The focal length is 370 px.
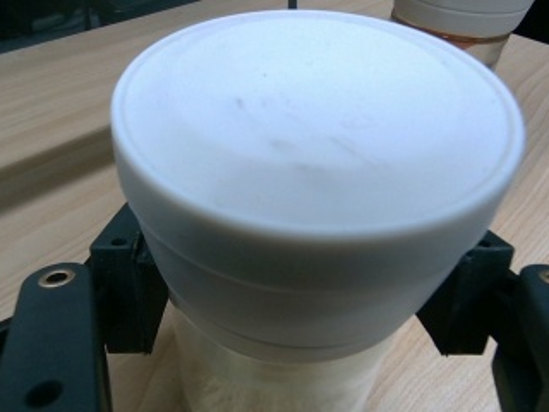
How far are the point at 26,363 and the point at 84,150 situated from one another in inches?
8.08

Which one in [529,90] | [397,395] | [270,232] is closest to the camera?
[270,232]

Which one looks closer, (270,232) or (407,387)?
(270,232)

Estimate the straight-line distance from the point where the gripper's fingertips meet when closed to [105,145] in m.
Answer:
0.172

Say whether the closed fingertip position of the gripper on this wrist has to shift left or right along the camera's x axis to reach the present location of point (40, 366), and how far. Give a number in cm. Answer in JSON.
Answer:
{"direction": "left", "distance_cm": 3.6}

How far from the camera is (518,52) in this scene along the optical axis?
0.388m

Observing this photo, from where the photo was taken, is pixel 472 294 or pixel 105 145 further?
pixel 105 145

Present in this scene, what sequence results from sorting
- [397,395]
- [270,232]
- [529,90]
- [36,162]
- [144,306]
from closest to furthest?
[270,232] < [144,306] < [397,395] < [36,162] < [529,90]

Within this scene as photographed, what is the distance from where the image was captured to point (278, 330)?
0.219ft

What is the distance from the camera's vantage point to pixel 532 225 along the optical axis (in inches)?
8.63

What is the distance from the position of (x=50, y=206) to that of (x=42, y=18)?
1.971 meters

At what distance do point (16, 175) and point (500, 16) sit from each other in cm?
30.7

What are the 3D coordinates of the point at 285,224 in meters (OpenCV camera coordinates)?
(0.001, 0.002, 0.051)

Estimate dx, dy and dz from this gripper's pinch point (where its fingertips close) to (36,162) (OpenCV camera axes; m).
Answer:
(-0.147, -0.029, 0.105)

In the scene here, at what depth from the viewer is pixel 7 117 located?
241 millimetres

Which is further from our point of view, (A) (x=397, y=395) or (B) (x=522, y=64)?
(B) (x=522, y=64)

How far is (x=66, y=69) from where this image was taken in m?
0.289

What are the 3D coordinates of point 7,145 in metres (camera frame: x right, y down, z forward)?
(-0.169, -0.039, 0.224)

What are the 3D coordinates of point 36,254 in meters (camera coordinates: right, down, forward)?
(-0.117, 0.024, 0.175)

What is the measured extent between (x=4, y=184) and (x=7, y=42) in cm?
185.3

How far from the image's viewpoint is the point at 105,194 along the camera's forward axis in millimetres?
207

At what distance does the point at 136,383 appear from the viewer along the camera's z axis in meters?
0.137

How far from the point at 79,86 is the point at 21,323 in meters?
0.266

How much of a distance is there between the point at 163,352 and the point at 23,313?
0.298 ft

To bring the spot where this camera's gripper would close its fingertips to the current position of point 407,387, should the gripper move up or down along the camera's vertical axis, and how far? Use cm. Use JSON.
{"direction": "down", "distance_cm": 6.8}

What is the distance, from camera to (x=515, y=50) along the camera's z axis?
39.0cm

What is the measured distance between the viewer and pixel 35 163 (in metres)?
0.216
